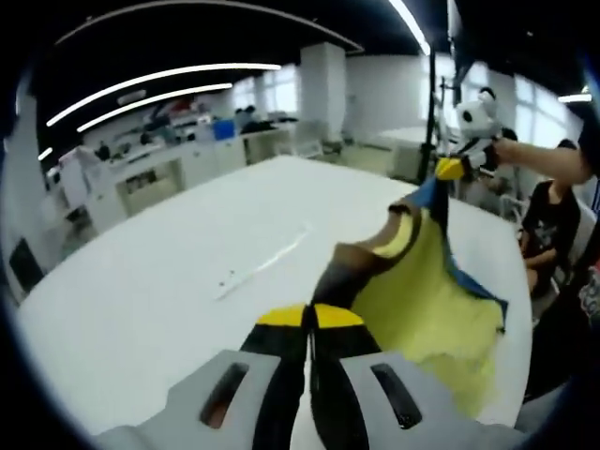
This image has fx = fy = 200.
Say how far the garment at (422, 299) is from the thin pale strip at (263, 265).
approx. 0.9 ft
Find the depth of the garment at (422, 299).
approx. 0.8 ft
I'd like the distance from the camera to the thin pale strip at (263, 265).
approx. 1.2 ft
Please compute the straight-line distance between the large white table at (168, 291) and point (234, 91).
approx. 21.2 ft
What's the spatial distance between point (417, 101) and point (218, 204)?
approx. 15.1 ft
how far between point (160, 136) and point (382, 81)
approx. 18.7 ft
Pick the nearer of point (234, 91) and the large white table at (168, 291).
the large white table at (168, 291)
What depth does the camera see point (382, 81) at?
approx. 11.6 ft
